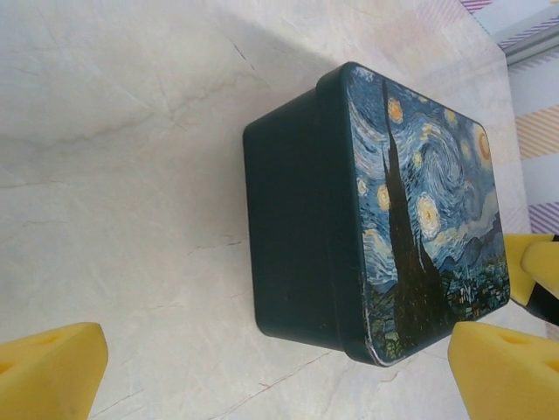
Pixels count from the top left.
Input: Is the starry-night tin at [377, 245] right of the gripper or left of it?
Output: right
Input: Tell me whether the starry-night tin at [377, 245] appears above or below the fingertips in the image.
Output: above
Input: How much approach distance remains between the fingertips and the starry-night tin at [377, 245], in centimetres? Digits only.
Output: 5.1
